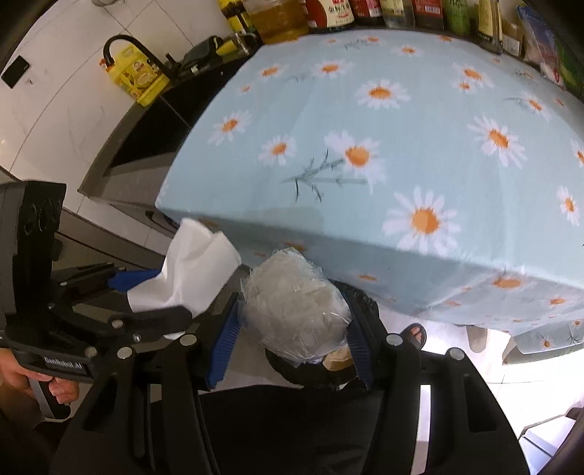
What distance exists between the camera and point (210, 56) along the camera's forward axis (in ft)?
1.409

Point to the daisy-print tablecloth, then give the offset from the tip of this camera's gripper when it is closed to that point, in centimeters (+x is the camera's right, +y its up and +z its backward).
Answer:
(401,128), offset (9.8, 13.7, -3.1)

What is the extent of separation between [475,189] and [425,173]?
0.043 metres

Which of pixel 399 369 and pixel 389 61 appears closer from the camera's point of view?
pixel 399 369

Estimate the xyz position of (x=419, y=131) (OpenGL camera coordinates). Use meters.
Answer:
(0.113, 0.096, -0.153)

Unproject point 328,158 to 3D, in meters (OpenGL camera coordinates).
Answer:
(0.033, 0.070, -0.176)

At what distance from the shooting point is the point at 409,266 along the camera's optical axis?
0.158 m

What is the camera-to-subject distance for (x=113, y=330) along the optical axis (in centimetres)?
8.5

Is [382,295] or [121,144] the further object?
[121,144]

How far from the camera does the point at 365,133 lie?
0.172 m

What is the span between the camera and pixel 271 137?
0.211m

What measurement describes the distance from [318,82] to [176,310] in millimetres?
280

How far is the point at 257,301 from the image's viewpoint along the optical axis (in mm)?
97

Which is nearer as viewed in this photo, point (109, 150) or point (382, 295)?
point (382, 295)

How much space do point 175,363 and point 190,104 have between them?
726 millimetres

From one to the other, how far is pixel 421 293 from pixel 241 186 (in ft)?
0.787

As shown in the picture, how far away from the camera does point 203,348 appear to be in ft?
0.239

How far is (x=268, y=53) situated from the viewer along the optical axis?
1.051 ft
